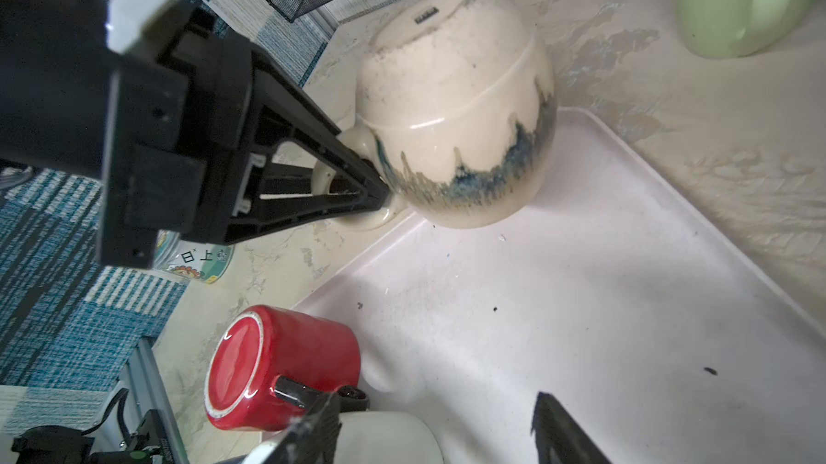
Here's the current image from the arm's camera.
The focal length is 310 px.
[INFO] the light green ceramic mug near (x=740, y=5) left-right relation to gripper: right
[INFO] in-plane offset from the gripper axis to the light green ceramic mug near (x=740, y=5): right by 17.2 cm and up by 11.8 cm
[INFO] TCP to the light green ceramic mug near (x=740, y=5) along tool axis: 14.6 cm
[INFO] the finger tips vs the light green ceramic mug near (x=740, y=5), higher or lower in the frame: lower
